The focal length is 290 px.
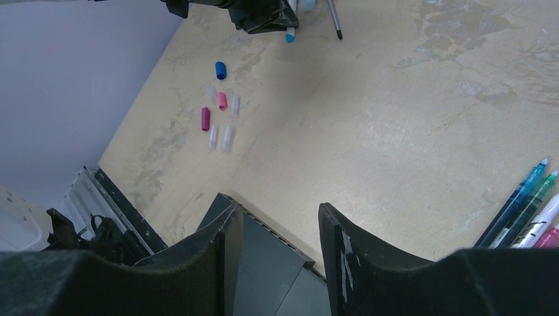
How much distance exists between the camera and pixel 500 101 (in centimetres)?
27.5

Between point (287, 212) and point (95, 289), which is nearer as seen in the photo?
point (95, 289)

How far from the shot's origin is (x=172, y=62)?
61.3 centimetres

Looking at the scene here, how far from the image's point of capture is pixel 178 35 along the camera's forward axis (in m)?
0.641

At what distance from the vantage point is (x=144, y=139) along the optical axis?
22.48 inches

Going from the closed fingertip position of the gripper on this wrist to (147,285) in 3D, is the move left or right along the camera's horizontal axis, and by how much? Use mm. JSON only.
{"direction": "left", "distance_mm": 21}

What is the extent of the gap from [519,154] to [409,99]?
0.117m

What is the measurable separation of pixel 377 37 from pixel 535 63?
170 millimetres

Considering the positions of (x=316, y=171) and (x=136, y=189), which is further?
(x=136, y=189)

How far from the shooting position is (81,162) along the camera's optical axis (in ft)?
2.099

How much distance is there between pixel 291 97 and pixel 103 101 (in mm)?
456

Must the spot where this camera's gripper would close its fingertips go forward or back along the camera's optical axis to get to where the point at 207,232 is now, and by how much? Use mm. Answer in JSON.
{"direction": "back", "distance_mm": 50}

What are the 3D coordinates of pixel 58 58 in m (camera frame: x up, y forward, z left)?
(0.197, 0.539, 0.430)

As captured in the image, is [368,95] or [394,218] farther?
[368,95]

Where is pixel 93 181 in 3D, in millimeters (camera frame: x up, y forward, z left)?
(-42, 619, 418)

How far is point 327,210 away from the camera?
128 mm

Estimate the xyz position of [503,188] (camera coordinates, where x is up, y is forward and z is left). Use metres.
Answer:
(-0.024, 0.251, -0.194)

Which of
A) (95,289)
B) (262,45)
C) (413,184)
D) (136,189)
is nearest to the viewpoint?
(95,289)

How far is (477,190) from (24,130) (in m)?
0.741

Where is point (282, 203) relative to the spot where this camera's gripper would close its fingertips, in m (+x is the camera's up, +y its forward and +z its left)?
(-0.026, 0.213, 0.001)

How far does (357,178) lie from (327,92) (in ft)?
0.421

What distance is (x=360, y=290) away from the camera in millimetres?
71

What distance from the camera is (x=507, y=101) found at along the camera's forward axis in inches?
10.68

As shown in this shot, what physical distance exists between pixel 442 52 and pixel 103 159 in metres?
0.670

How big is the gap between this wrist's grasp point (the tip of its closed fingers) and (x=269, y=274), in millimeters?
191

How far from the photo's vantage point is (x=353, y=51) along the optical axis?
15.05 inches

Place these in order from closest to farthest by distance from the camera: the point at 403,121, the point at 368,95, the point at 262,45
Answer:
the point at 403,121 → the point at 368,95 → the point at 262,45
